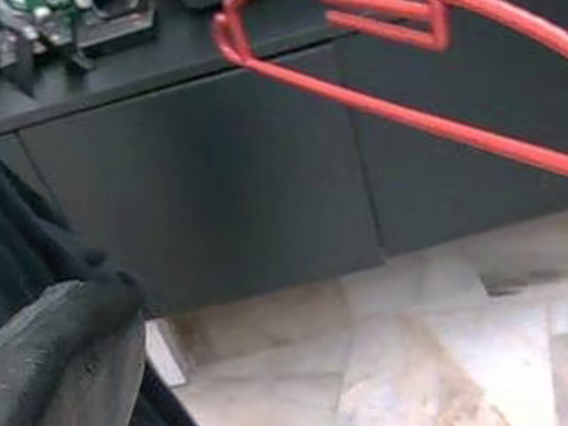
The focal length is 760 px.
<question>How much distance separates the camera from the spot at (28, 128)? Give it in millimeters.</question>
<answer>Approximately 858 mm.</answer>
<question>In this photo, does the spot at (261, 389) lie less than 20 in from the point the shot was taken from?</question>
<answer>Nope.</answer>
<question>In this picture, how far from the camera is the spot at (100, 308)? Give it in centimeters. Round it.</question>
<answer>Approximately 9 cm.</answer>
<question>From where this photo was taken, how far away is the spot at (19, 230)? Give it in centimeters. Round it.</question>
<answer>Approximately 41 cm.</answer>
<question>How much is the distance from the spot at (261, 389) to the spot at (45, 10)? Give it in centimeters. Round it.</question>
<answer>Approximately 63 cm.</answer>
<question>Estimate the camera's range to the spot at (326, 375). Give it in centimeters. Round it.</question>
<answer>Approximately 117 cm.</answer>
